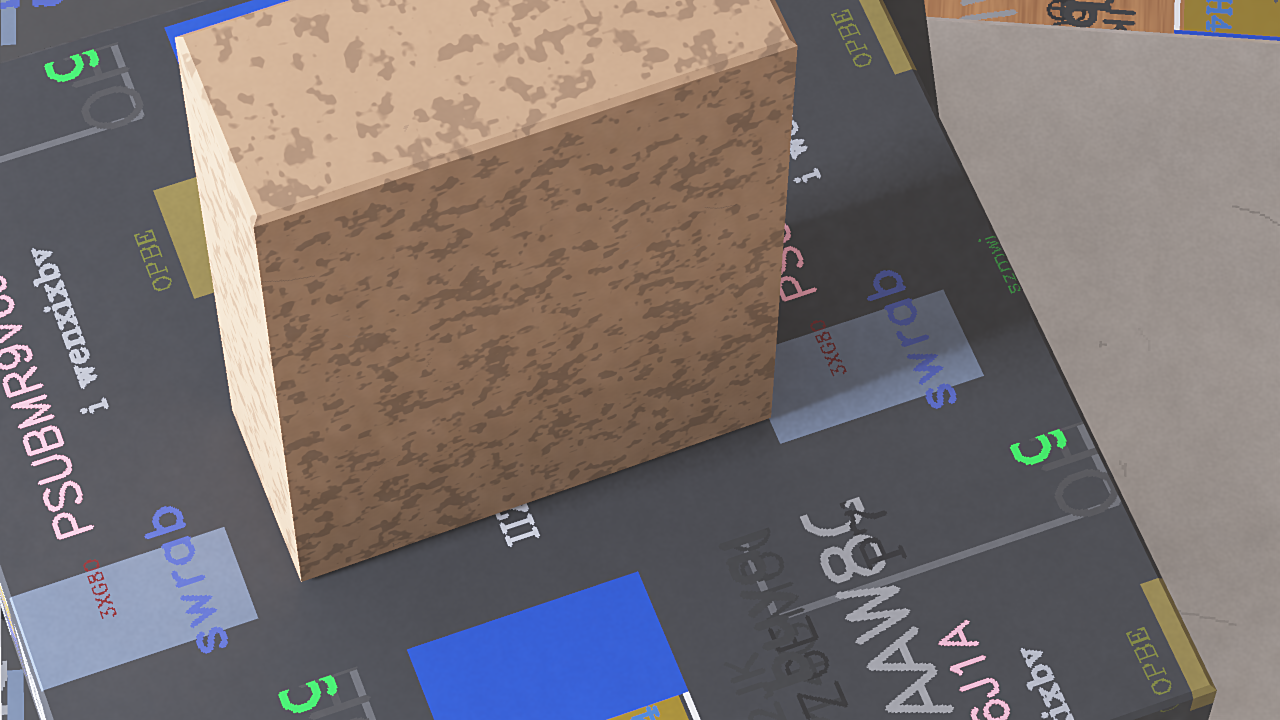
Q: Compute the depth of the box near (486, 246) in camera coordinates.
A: Approximately 540 mm.
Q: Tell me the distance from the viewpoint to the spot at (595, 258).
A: Approximately 553 mm.
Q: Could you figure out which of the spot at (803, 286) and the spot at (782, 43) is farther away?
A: The spot at (803, 286).
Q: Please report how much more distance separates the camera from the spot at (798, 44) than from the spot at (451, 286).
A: Approximately 96 mm.
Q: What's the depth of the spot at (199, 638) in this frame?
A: Approximately 594 mm.
